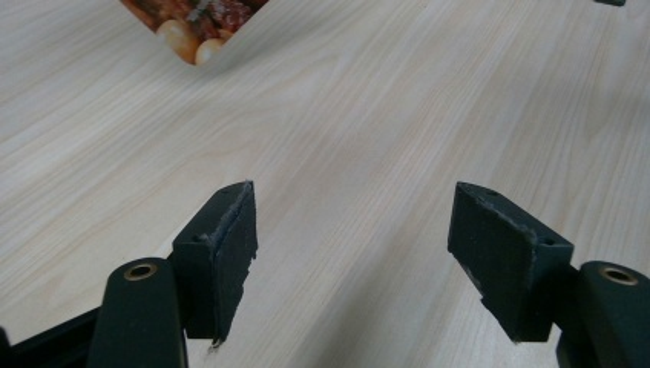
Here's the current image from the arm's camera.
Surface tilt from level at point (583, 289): 85 deg
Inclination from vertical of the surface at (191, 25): 35 deg
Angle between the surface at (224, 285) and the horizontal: 89 deg
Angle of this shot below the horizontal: 57 deg
